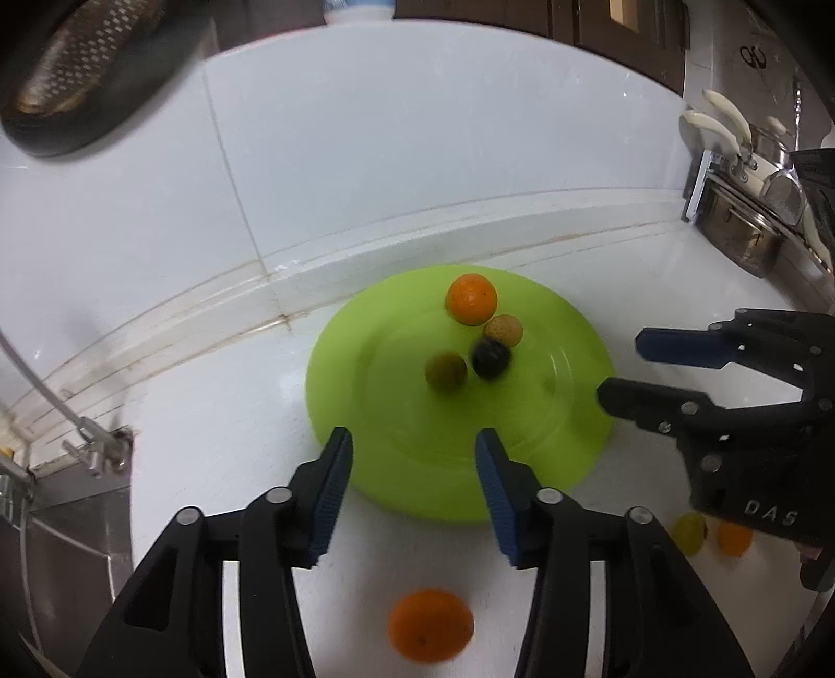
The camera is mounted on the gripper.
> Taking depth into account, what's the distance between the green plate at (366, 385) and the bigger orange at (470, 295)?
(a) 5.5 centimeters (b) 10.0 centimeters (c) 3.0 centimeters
(b)
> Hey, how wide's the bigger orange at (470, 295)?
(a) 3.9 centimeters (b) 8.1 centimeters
(a)
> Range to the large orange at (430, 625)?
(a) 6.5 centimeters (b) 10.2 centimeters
(b)
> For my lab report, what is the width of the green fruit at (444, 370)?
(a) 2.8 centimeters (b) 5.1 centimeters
(a)
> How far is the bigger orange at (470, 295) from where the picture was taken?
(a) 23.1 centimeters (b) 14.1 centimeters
(a)
